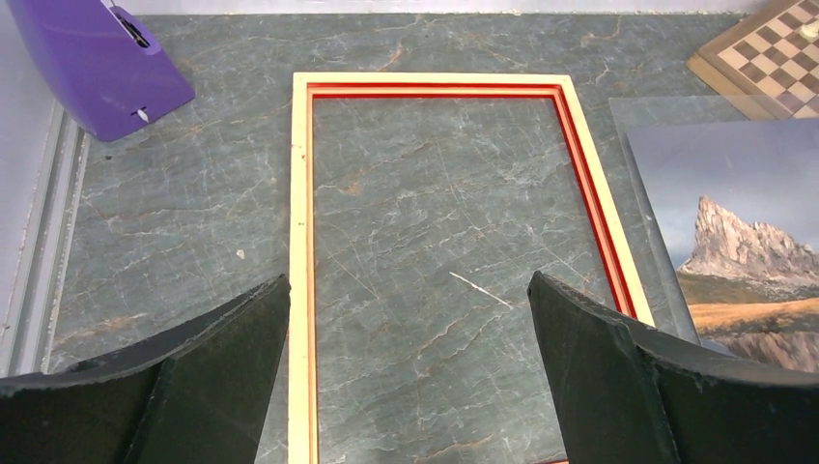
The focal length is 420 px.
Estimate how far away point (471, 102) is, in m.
0.507
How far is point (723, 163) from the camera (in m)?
0.496
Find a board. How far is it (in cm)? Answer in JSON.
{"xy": [754, 63], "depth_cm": 56.7}
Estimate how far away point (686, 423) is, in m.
0.066
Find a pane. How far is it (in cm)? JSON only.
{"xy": [447, 192], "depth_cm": 45.0}
